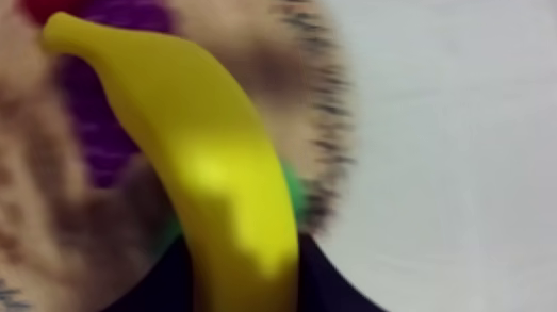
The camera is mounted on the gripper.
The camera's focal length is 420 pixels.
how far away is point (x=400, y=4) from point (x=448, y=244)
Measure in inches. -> approx. 7.2 inches
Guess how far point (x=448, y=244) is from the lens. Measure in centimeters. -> approx. 29.5 centimeters
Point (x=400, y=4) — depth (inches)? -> approx. 11.1 inches
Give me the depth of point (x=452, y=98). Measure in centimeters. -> approx. 29.6 centimeters
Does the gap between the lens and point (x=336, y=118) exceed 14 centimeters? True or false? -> true
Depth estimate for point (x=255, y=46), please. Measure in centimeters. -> approx. 25.1 centimeters
